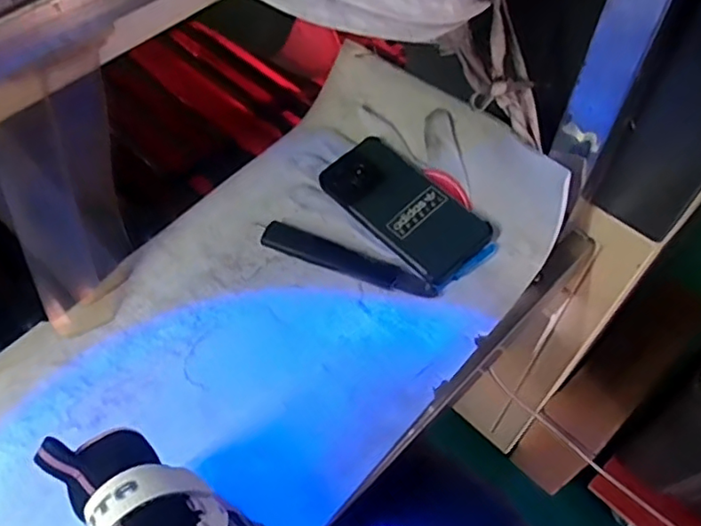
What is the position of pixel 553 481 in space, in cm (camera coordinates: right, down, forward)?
(37.0, 39.7, 108.8)

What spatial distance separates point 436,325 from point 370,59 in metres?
0.295

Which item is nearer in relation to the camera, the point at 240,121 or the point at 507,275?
the point at 507,275

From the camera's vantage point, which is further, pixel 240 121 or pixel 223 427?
pixel 240 121

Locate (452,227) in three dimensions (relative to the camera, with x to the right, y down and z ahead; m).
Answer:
(0.094, -0.032, 0.551)

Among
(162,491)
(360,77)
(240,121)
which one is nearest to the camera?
(162,491)

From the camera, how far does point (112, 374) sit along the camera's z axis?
503 mm

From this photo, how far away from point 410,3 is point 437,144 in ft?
0.864

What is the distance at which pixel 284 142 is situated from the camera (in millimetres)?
646

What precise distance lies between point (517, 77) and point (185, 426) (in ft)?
1.220

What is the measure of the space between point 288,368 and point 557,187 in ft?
0.893

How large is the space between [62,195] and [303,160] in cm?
23.9

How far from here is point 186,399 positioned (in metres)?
0.494

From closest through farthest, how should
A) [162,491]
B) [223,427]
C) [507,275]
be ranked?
[162,491], [223,427], [507,275]

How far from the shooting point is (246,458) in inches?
18.34

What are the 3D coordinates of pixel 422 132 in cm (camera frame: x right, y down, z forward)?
(7.2, -13.0, 59.9)

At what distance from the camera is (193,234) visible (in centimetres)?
57.4

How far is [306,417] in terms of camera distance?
1.584 feet

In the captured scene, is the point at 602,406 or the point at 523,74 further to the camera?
the point at 602,406

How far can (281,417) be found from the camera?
1.589 feet

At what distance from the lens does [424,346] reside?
0.510m

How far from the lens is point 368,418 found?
476 mm

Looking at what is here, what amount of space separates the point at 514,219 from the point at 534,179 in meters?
0.040
